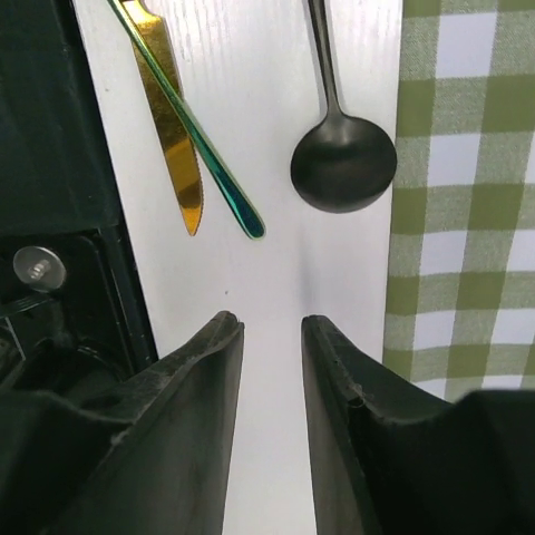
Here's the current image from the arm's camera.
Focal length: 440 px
Which horizontal way, in image terms, does the black spoon at (343,162) need to be moved to align with the gripper?
Left.
After a forward step of 8.8 inches, would the gripper's fingertips sit beyond the spoon handle at (319,19)?
Yep.
In which horizontal direction in the image should the gripper be moved to increase its clearance from the spoon handle at (319,19)?
Left.
As seen in the frame, should the black spoon at (343,162) be carried up or down to reach the spoon handle at (319,19)?
Up.
